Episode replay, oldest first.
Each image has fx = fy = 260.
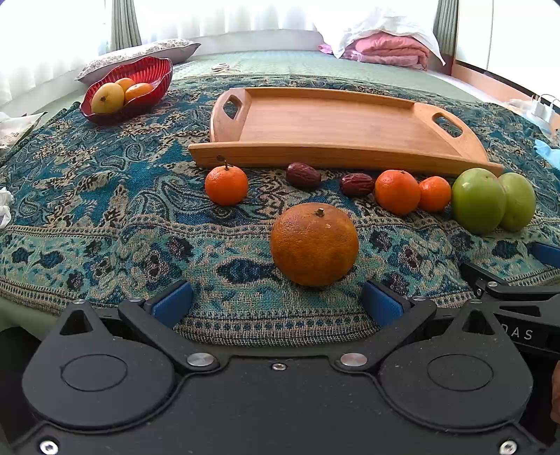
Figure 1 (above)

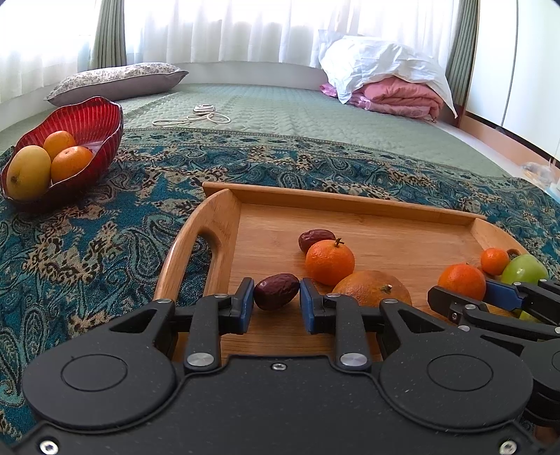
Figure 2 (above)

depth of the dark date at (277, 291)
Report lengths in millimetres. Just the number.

145

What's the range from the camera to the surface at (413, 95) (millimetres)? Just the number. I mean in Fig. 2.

1070

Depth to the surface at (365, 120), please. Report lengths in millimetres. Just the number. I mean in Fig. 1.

354

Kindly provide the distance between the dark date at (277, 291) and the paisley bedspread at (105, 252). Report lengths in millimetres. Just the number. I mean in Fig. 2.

157

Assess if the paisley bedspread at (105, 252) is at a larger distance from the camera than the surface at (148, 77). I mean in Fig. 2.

No

